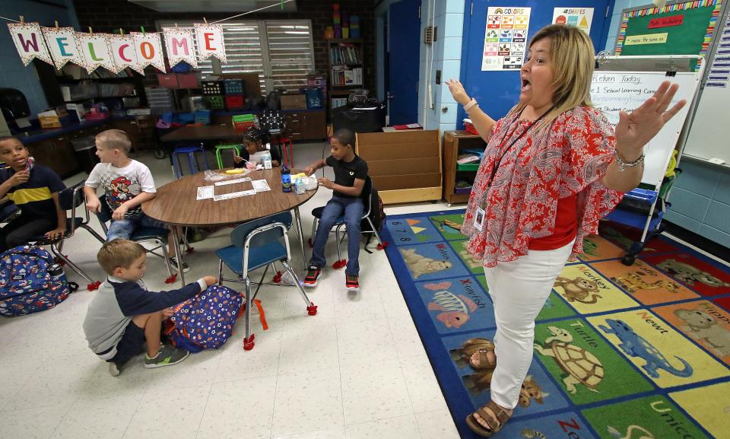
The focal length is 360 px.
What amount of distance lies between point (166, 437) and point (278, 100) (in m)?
5.98

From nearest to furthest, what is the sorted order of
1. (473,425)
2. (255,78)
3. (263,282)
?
(473,425) → (263,282) → (255,78)

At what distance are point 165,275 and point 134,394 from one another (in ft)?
3.76

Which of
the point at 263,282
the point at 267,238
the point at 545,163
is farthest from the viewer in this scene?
the point at 263,282

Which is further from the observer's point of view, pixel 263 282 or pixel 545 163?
pixel 263 282

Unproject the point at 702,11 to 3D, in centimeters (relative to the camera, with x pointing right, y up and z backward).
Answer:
(251, 155, -266)

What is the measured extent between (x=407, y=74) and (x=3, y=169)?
4.14m

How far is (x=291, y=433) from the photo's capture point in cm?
159

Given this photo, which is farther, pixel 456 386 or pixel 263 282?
pixel 263 282

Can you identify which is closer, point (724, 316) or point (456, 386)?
point (456, 386)

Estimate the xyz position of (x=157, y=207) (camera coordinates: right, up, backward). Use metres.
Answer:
(-1.34, 0.08, -2.31)

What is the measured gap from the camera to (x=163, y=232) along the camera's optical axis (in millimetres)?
2557

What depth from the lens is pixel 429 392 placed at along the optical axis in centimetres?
175

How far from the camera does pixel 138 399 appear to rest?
70.1 inches

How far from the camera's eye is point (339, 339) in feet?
6.92

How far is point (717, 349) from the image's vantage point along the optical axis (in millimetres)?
1942

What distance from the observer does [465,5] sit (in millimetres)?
3424

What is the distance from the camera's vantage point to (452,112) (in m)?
3.85

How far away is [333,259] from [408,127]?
195 centimetres

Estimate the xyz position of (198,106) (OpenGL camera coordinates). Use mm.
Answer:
(-2942, 2006, -6336)

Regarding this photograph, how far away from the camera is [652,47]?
303 cm

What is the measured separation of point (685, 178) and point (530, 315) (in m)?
2.85

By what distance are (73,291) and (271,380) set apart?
1838mm
